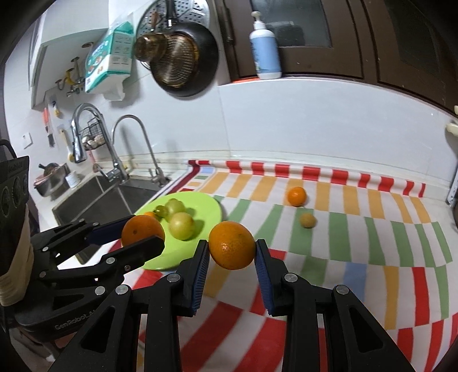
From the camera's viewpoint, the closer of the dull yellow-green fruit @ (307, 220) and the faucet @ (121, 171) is the dull yellow-green fruit.
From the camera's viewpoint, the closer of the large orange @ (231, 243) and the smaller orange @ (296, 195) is the large orange.
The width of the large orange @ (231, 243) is 3.1 centimeters.
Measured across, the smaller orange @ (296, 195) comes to 3.9 centimeters.
